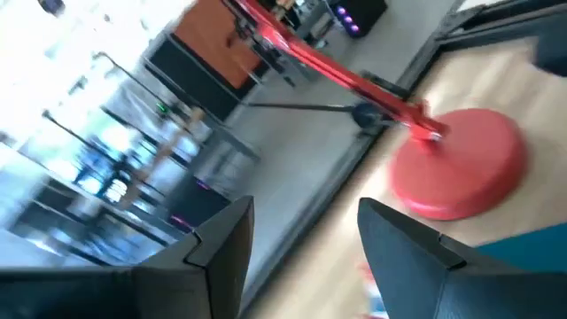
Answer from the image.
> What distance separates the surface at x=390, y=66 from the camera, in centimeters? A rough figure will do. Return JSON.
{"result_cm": 239}
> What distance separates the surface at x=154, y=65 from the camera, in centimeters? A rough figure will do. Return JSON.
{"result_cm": 406}
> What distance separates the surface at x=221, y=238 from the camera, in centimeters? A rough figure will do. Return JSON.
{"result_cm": 7}
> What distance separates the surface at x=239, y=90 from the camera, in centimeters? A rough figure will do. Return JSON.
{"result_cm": 454}
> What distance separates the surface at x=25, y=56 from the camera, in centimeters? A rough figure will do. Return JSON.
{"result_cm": 307}
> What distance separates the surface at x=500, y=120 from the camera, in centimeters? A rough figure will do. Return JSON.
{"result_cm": 31}
